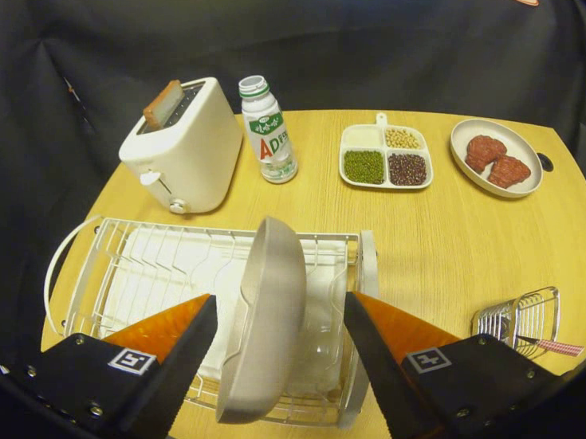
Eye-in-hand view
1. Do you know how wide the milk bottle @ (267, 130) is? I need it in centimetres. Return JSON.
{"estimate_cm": 5.4}
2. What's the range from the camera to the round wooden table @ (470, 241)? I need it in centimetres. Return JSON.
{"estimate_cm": 29.6}
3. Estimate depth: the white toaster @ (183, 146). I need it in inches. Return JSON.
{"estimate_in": 12.3}
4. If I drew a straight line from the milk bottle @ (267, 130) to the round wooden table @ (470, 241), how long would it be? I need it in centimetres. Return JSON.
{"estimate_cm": 33.5}
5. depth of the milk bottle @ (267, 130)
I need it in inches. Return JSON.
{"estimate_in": 13.2}
